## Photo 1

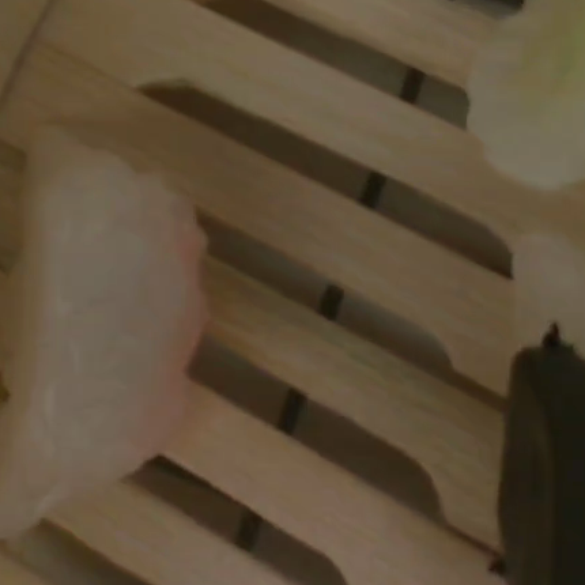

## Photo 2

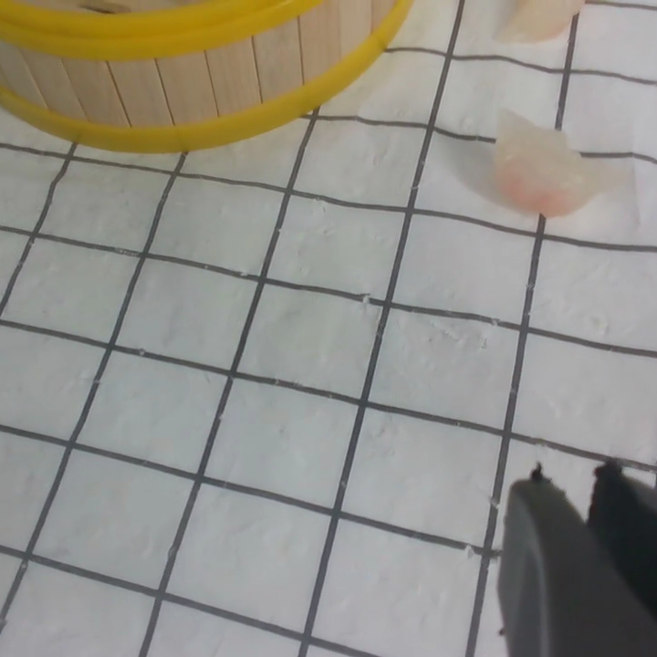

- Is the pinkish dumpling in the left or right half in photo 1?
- left
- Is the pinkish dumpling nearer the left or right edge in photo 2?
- right
